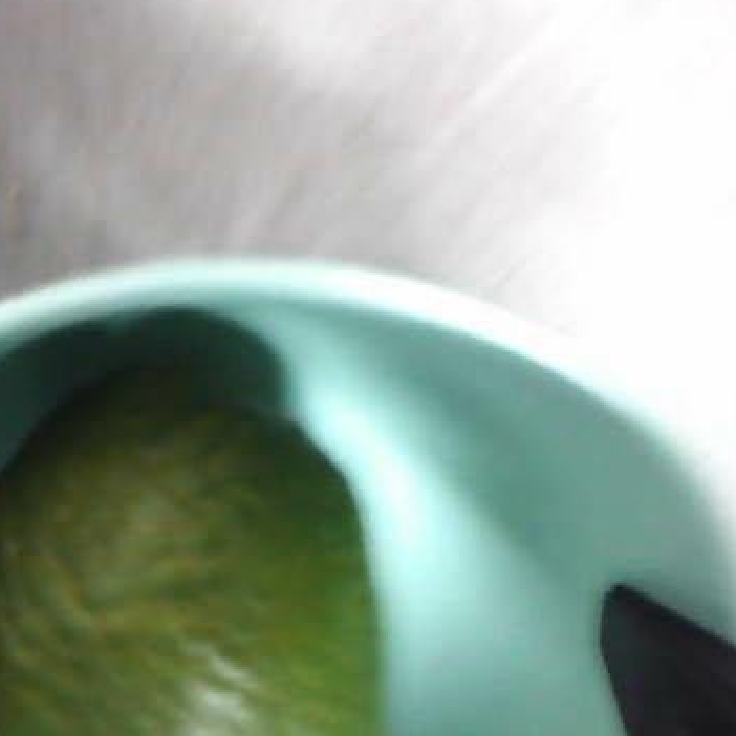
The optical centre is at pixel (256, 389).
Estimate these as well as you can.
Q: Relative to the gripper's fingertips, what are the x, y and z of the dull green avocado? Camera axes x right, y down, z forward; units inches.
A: -0.4, 0.0, -0.7
